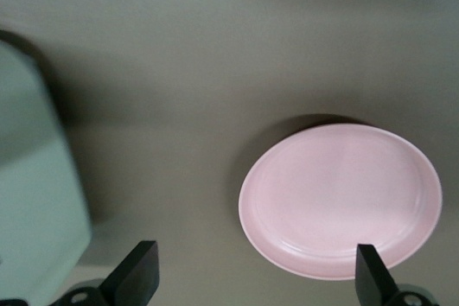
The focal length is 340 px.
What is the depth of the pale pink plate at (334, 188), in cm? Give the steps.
Physical span ~ 19.4 cm
Edges: (243, 228), (435, 173)
Span in pixels = sqrt((435 - 243)**2 + (228 - 173)**2) = 200 px
Depth = focal length * physical span / span in pixels = 340 * 19.4 / 200 = 33.0 cm
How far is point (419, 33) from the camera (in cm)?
27.0
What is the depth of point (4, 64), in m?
0.254
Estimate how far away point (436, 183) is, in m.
0.311
